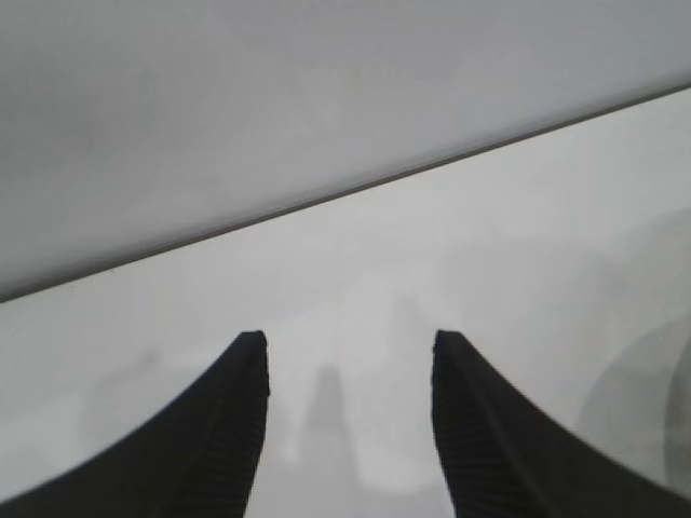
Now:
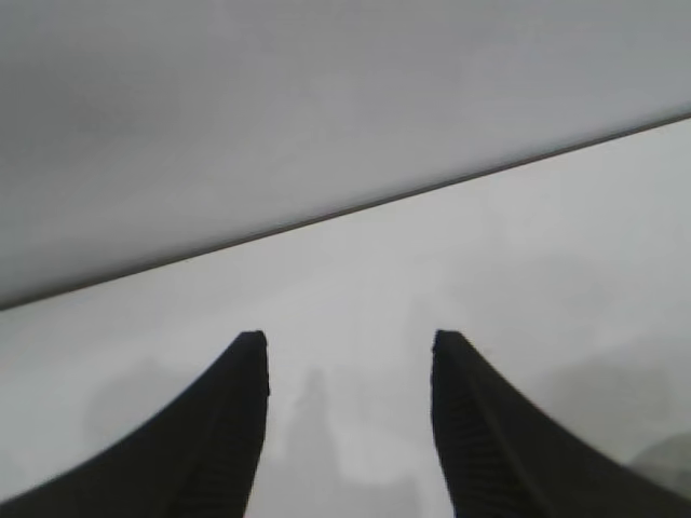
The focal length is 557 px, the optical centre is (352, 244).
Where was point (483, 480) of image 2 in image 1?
on the gripper
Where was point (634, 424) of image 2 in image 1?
[623, 435]
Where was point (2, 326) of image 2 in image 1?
out of view
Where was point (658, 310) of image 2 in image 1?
[646, 305]
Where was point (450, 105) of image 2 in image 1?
[403, 83]
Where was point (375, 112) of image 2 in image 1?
[314, 93]
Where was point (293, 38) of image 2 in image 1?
out of view
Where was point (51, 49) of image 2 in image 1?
out of view
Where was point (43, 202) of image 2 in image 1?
out of view
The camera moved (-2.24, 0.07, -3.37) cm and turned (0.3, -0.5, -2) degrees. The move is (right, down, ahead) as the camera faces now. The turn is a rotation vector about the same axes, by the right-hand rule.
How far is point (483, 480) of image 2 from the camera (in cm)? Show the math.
In image 1: it moves with the camera, so can't triangulate
Depth ≈ 8.7 cm
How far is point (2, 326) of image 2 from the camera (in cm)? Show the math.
In image 1: out of view, so can't triangulate
Depth ≈ 28.3 cm
